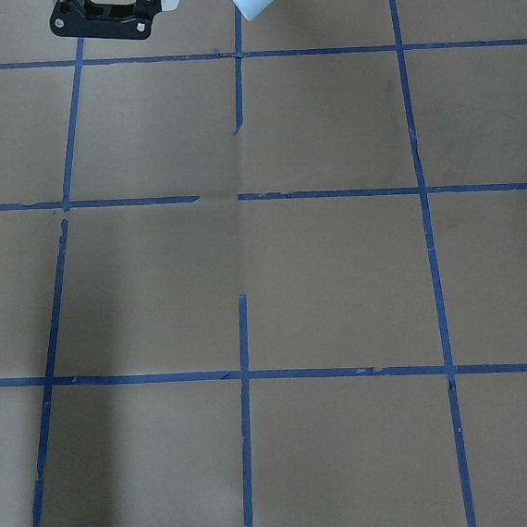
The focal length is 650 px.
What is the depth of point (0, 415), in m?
0.779
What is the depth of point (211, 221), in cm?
87.0
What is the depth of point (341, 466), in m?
0.738
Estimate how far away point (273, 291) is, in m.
0.827
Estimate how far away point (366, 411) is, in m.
0.763
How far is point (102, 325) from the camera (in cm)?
82.3
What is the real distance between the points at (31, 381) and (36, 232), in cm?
19.9
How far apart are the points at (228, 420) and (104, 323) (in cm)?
19.9
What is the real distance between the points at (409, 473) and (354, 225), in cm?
30.8
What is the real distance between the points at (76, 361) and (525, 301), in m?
0.563
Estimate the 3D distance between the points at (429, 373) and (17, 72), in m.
0.731
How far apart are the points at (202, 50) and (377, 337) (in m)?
0.497
